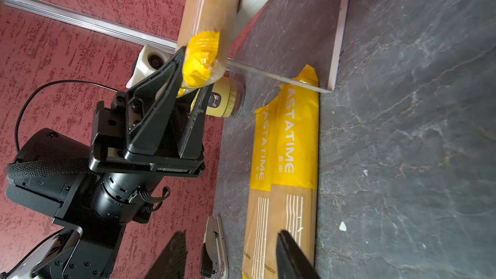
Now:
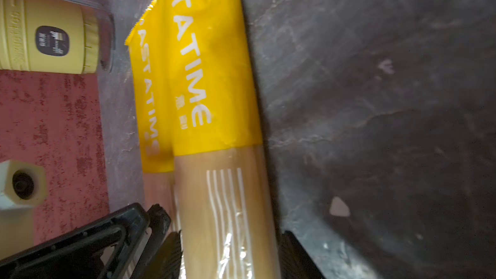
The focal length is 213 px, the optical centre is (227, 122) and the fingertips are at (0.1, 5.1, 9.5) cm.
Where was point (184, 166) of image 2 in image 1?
[276, 190]
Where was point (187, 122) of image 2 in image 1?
[282, 169]
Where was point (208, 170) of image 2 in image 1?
[288, 194]
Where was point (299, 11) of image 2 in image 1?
[341, 136]
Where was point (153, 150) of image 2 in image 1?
[259, 177]
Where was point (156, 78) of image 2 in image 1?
[269, 141]
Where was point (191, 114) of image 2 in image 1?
[285, 166]
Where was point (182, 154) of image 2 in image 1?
[276, 184]
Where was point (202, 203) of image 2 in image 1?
[282, 208]
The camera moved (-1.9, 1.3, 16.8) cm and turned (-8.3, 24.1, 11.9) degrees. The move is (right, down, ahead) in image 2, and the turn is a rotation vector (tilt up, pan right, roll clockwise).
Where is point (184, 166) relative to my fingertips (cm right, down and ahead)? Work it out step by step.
Match in image 1: (276, 190)
Lens distortion: small, but non-square pixels can throw off triangulation
Depth by eye ≈ 15.0 cm
Right of the camera ≈ -3.0 cm
Down from the camera ≈ 2.9 cm
From the fingertips = (right, down, depth) − fingertips = (-3.0, 2.9, 15.0) − (0.1, 5.1, 9.5) = (-3.1, -2.2, 5.5) cm
Would the fingertips close on that exact spot? no
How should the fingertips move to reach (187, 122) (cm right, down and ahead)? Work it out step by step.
Match in image 1: (282, 169)
Lens distortion: small, but non-square pixels can throw off triangulation
Depth by eye ≈ 13.9 cm
Right of the camera = (x − centre x) × depth ÷ focal length = (187 − 227) × 13.9 ÷ 213 = -2.6 cm
Down from the camera = (y − centre y) × depth ÷ focal length = (122 − 122) × 13.9 ÷ 213 = 0.0 cm
From the fingertips = (right, down, depth) − fingertips = (-2.6, 0.0, 13.9) − (0.1, 5.1, 9.5) = (-2.7, -5.1, 4.4) cm
Would the fingertips close on that exact spot? no
